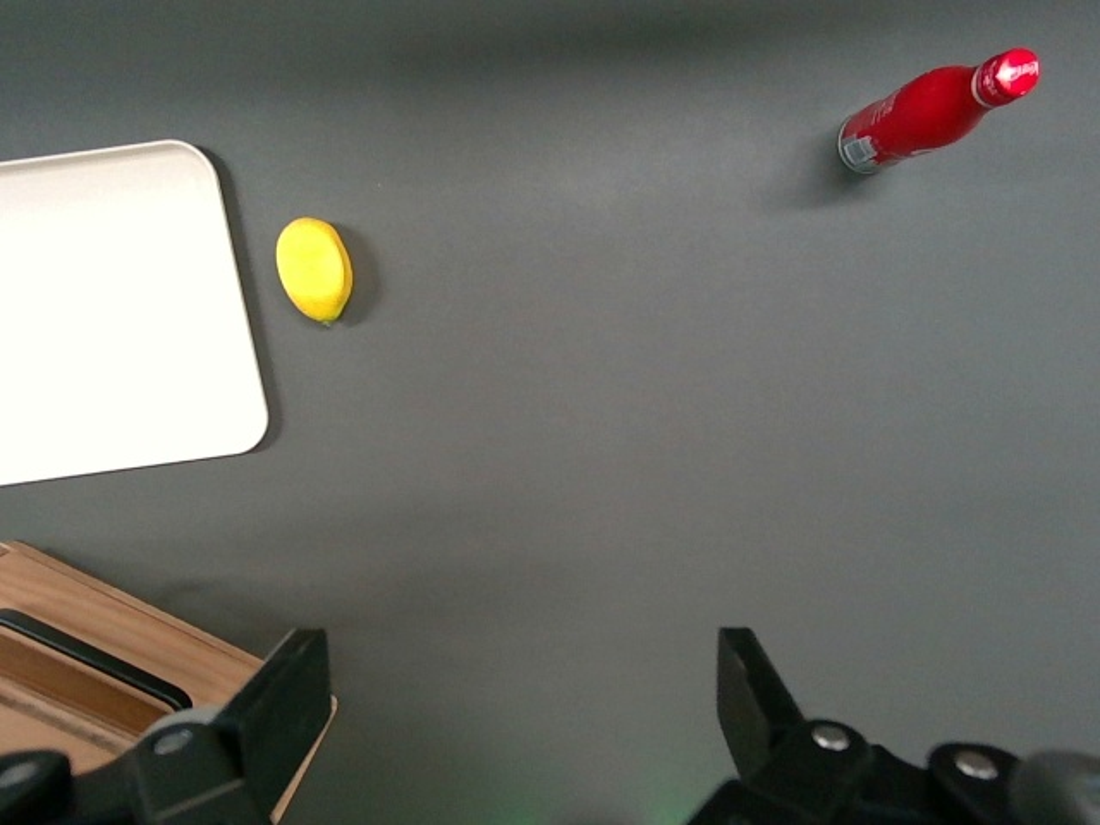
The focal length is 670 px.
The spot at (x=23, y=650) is 117 mm above the tabletop.
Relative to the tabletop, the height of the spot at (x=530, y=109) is 0 mm.
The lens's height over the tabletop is 592 mm.
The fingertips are 449 mm off the tabletop.
